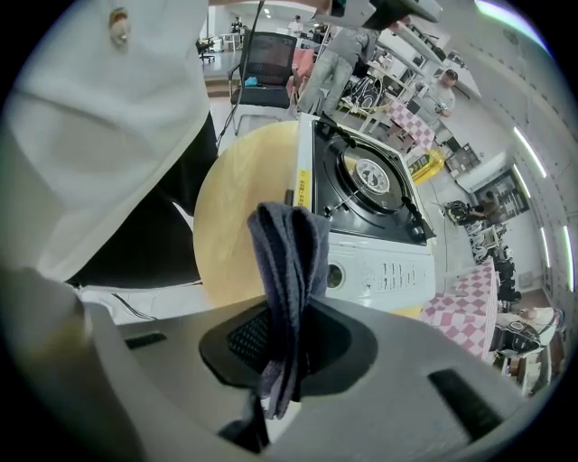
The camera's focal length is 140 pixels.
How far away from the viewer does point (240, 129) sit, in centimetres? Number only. 125.4
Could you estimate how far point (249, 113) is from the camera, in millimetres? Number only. 1385
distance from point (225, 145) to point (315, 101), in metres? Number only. 1.304
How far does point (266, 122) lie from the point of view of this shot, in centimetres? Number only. 138.0
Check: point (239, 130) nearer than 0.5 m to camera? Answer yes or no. no
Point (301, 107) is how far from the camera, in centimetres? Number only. 155.6
